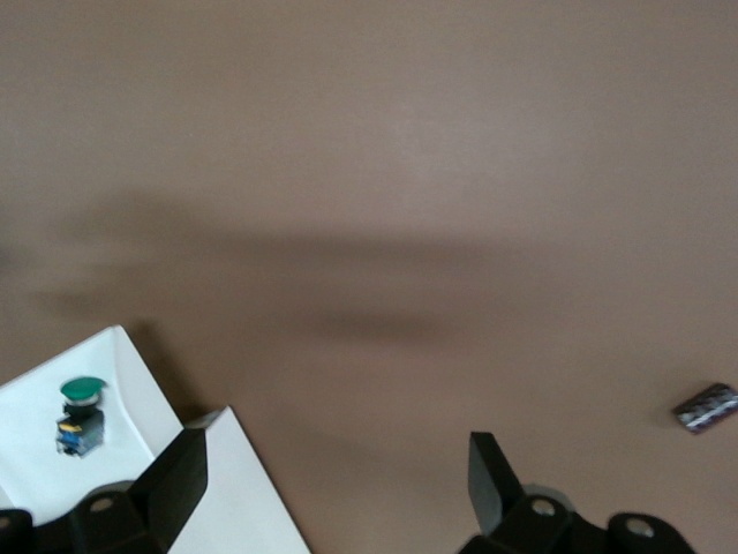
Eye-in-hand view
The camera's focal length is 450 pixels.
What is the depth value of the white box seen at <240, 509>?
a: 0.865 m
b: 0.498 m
b
